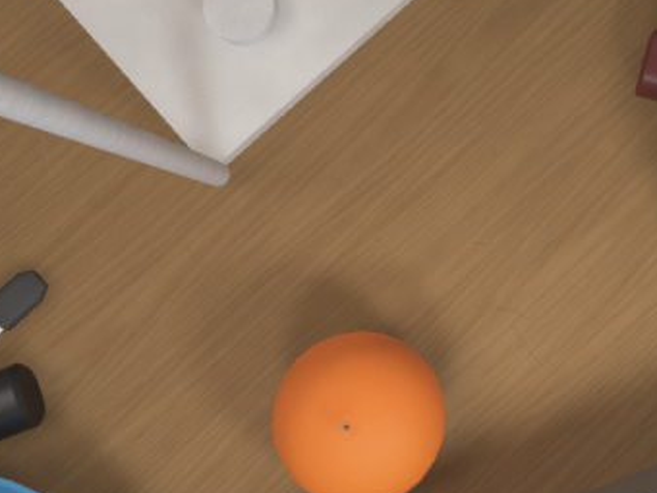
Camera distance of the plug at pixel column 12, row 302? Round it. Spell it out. Fifty-nine centimetres.
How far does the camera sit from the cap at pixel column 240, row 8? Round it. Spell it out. Fifty-six centimetres.
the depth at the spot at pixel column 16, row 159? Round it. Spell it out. Sixty centimetres.
